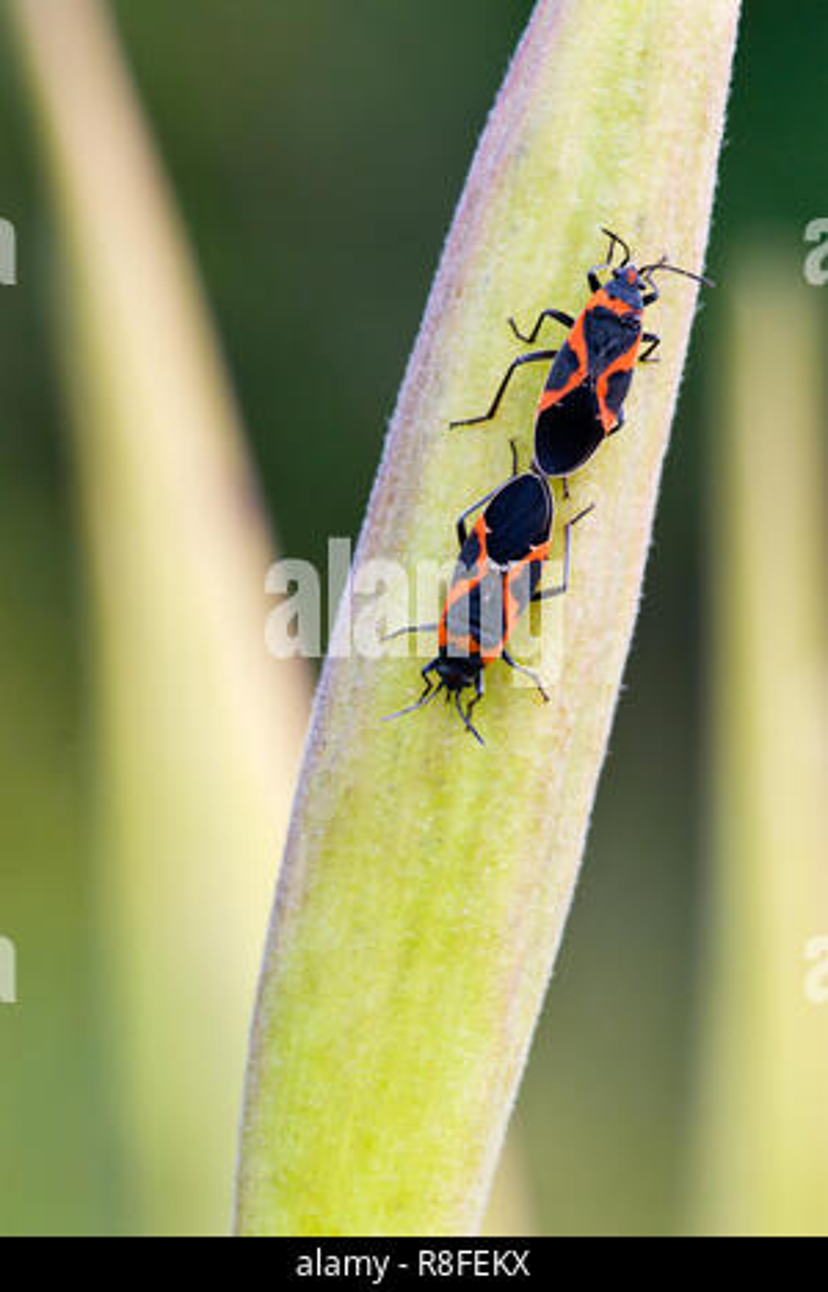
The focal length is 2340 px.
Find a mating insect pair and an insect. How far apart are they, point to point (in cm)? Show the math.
Mating insect pair: at (531, 495), depth ≈ 10.4 cm
Insect: at (492, 592), depth ≈ 11.1 cm
Offset across the image ≈ 0.4 cm
Depth offset = 11.1 - 10.4 = 0.7 cm
Total distance = √(offset across the image² + depth offset²) = √(0.4² + 0.7²) = 0.8 cm
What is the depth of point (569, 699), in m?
0.10
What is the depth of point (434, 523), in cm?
9.8
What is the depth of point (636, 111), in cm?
9.8
